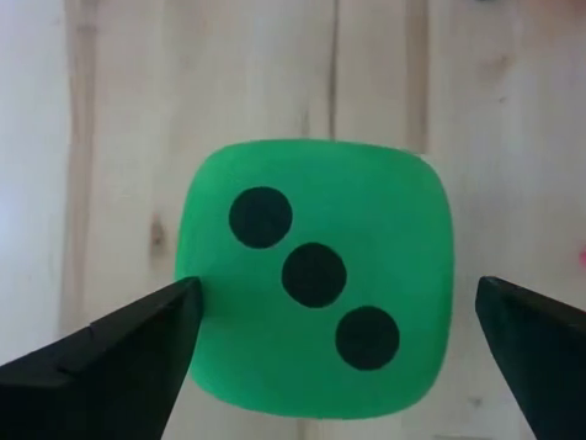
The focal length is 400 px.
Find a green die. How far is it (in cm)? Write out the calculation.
Location: (315, 248)
Edges: (176, 272), (451, 285)
Apparent size = √((451 − 176)² + (285 − 272)²) = 275 px
Physical size ≈ 7.5 cm
Depth = focal length × physical size / apparent size = 400 × 7.5 / 275 = 10.9 cm
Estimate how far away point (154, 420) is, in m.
0.08
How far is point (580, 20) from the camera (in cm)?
18.5
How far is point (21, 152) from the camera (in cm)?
19.6
